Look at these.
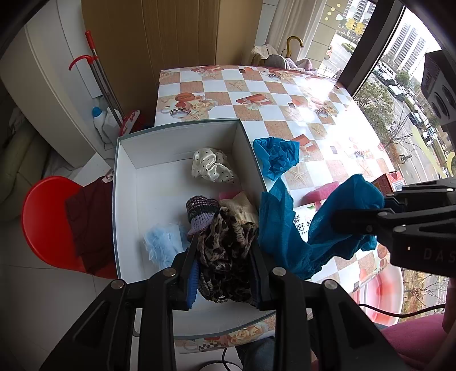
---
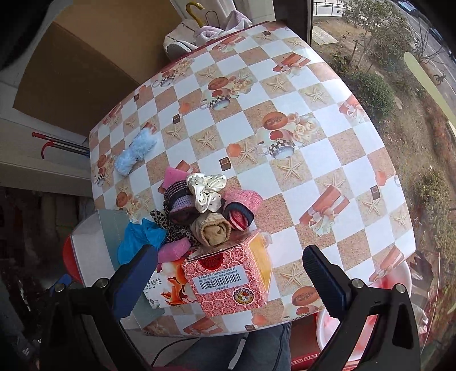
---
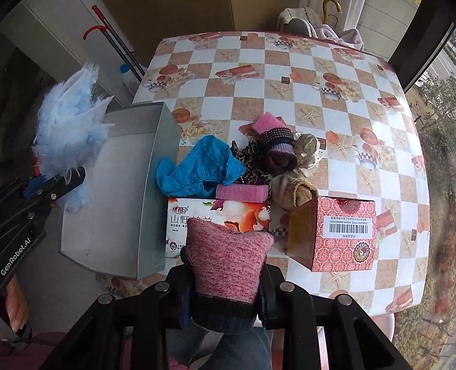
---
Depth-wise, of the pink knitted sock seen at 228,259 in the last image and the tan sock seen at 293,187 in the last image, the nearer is the pink knitted sock.
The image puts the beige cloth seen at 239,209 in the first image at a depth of 23.6 centimeters.
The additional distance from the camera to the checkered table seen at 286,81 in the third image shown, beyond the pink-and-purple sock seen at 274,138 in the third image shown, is 9.7 centimeters.
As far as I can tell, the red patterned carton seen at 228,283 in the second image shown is 17.1 centimeters from the camera.
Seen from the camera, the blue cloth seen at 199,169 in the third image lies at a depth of 28.8 centimeters.
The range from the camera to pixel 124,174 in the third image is 37.4 centimeters.
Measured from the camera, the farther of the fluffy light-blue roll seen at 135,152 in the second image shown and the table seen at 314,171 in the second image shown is the fluffy light-blue roll.
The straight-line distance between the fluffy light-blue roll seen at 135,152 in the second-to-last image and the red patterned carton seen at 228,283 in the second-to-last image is 35.4 centimeters.
